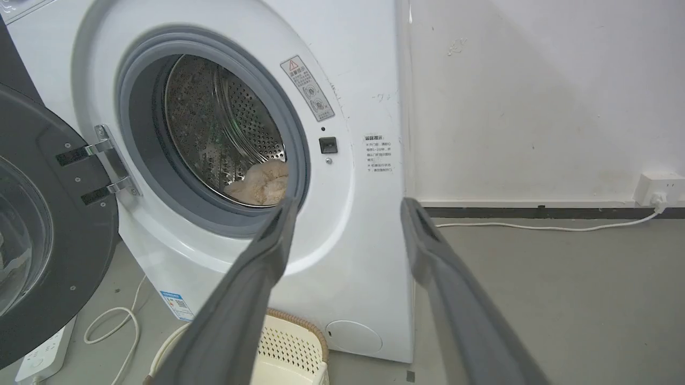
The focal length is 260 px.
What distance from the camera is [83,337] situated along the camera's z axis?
0.731 meters

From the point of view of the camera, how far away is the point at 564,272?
25.96 inches

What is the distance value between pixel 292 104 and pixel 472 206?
2.510 ft

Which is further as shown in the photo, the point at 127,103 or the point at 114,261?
the point at 114,261

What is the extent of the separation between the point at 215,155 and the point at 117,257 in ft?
2.816

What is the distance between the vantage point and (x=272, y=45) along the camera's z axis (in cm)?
30.4

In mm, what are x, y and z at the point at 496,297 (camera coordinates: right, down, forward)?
(380, 260, 626)

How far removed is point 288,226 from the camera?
9.5 centimetres

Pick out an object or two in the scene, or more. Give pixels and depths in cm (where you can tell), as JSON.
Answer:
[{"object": "wall socket", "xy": [660, 190]}, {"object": "plush", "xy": [259, 185], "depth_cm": 61.1}, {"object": "power strip", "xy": [40, 357]}]

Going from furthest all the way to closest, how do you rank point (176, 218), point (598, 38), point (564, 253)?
1. point (564, 253)
2. point (598, 38)
3. point (176, 218)

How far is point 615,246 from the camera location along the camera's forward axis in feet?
2.283

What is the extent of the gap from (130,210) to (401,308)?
550 mm

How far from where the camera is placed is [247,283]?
7.1cm

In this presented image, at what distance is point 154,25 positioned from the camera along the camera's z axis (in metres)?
0.331

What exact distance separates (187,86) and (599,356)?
3.163ft

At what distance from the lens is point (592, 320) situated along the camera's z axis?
0.543 meters

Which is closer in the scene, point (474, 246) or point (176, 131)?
point (176, 131)

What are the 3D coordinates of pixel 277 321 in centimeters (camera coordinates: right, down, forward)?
(-12.5, 26.4, 52.4)
